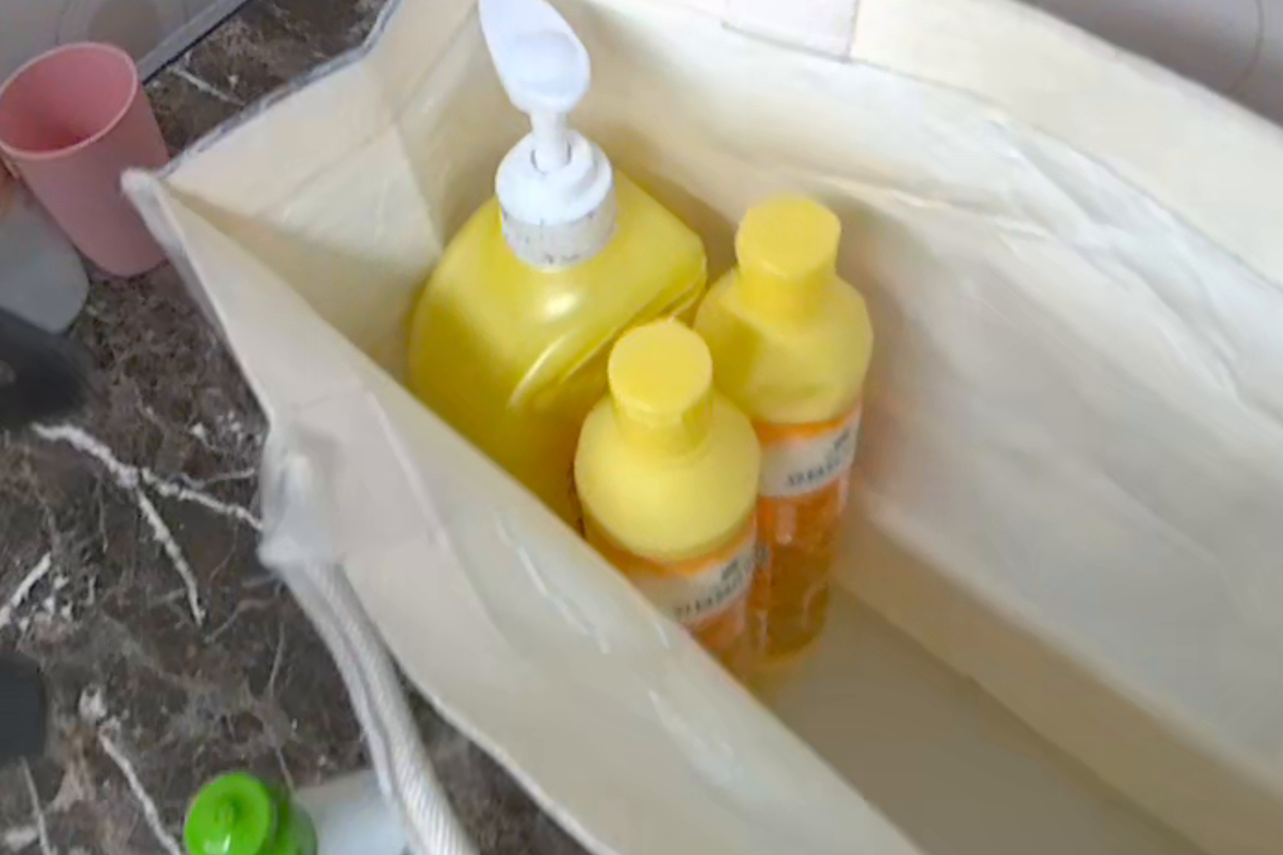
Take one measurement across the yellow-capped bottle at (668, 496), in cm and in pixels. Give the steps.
Actual span ≈ 4.8 cm
Edge pixels: (582, 496), (755, 496)
Span in the image = 755 - 582 = 173 px
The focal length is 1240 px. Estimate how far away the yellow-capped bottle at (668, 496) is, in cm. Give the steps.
Depth = focal length × actual span / span in the image = 1240 × 4.8 / 173 = 34.4 cm
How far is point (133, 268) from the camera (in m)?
0.694
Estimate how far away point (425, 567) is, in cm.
28.7
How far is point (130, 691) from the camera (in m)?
0.552
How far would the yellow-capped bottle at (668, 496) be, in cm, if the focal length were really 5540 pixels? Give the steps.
Depth = focal length × actual span / span in the image = 5540 × 4.8 / 173 = 153.7 cm
